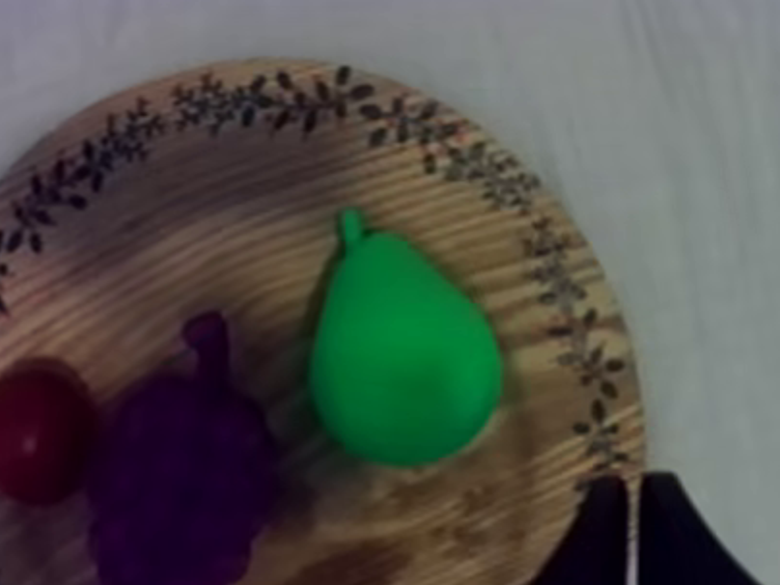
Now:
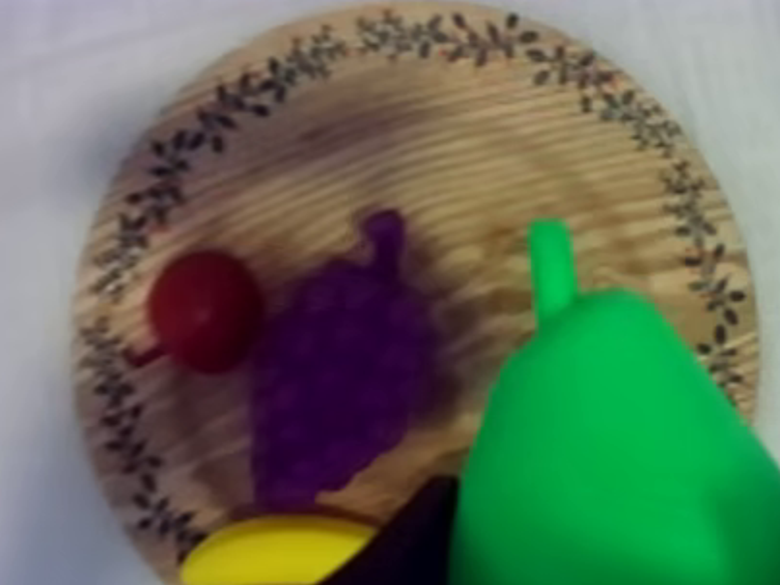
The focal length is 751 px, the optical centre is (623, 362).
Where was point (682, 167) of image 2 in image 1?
[543, 224]
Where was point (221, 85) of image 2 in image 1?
[35, 176]
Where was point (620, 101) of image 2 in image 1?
[468, 156]
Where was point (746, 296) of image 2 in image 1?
[625, 364]
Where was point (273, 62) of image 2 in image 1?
[87, 146]
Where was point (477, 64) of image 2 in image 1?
[306, 128]
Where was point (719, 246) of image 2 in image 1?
[590, 311]
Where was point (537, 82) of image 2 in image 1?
[374, 142]
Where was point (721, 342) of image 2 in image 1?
[599, 419]
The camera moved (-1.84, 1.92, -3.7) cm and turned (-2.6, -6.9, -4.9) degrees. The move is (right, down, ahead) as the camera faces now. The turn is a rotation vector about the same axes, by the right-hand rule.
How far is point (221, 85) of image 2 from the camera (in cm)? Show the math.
Match in image 1: (35, 176)
Lens distortion: too large to triangulate
Depth ≈ 27.0 cm
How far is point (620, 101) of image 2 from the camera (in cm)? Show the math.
Match in image 1: (468, 156)
Lens distortion: too large to triangulate
Depth ≈ 32.6 cm
